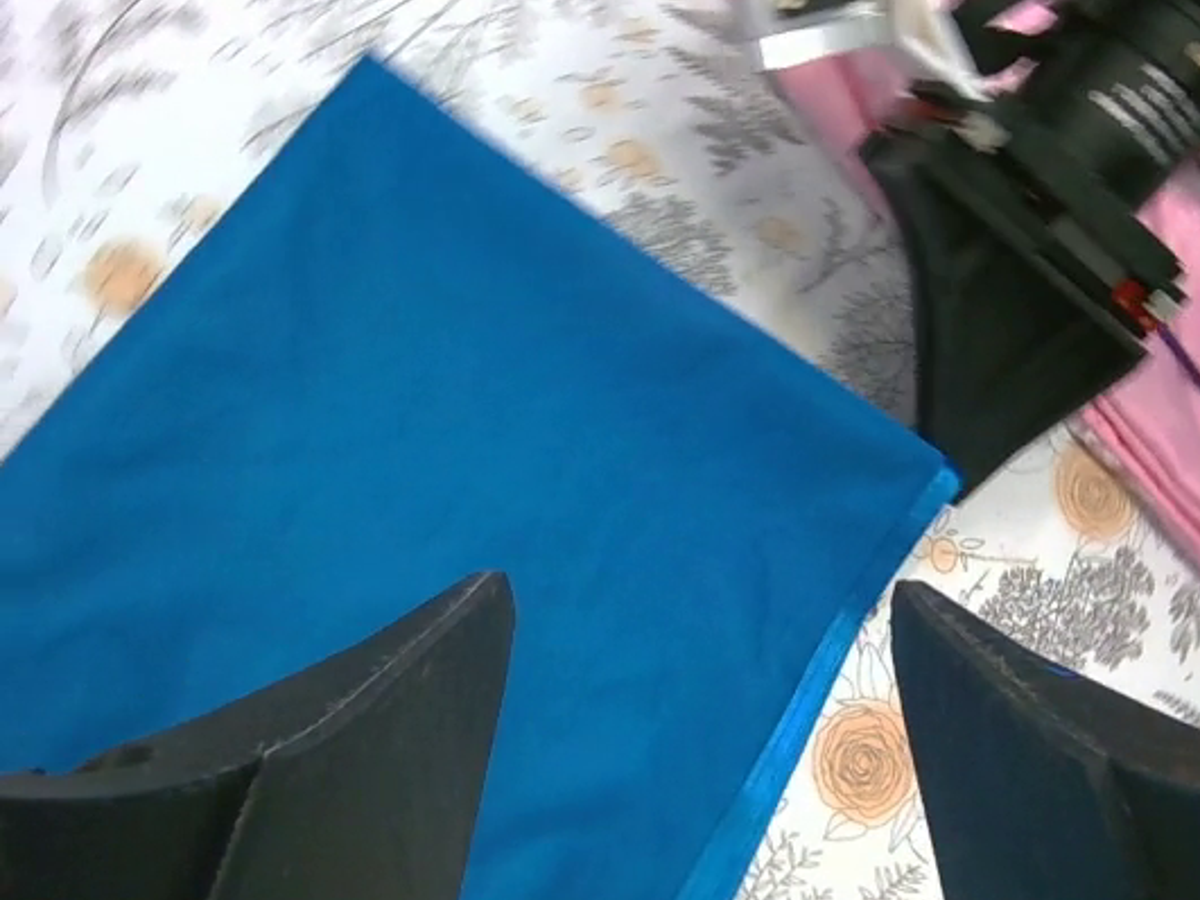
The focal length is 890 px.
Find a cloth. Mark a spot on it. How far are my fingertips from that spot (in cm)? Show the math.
Where the fingertips would meet: pixel (697, 597), depth ≈ 14.9 cm
Cloth: pixel (410, 378), depth ≈ 27.4 cm
Ahead = object depth − fingertip depth = 27.4 − 14.9 = 12.5 cm
Right of the fingertips ≈ -9.0 cm
Down from the fingertips ≈ -5.2 cm
Total distance = √(ahead² + right² + down²) = √(12.5² + (-9.0)² + (-5.2)²) = 16.3 cm
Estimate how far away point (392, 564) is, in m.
0.265
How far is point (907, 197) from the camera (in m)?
0.259
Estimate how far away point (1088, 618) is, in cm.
34.2
